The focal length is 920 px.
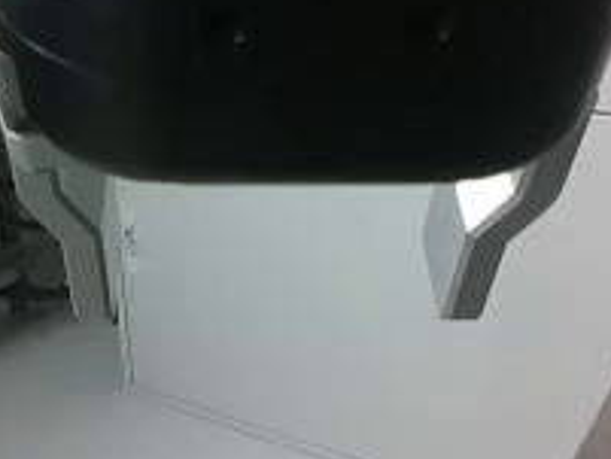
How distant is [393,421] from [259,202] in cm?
43.0

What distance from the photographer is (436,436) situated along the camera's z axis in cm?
153.3

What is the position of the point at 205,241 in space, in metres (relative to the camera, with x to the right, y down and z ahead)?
(-0.177, 0.021, 1.627)

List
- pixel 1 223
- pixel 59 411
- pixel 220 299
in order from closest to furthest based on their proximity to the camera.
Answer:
pixel 220 299, pixel 59 411, pixel 1 223

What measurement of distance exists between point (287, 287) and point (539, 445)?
466 mm

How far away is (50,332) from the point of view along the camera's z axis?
6.919 ft

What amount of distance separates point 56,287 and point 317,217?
0.88 meters

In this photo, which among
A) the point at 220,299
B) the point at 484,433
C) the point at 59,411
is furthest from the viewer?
the point at 59,411

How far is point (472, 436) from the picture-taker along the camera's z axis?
149.8 cm

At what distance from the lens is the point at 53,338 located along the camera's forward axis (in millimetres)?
2078

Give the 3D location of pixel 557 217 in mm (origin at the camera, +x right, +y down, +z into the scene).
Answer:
(341, -16, 1306)

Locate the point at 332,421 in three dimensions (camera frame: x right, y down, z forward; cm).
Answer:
(4.8, 33.7, 162.7)

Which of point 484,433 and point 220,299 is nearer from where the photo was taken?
point 484,433

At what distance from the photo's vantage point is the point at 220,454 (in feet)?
5.50

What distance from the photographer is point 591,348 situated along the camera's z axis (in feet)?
4.43

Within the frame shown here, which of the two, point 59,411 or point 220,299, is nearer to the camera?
point 220,299

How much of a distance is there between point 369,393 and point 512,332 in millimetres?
286

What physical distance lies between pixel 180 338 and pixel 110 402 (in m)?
0.23

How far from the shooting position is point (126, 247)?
5.676 feet

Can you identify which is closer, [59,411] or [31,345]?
[59,411]

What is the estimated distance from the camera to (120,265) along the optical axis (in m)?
1.75

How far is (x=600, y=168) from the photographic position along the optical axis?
4.121ft

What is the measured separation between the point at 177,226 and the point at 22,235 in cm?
60.4
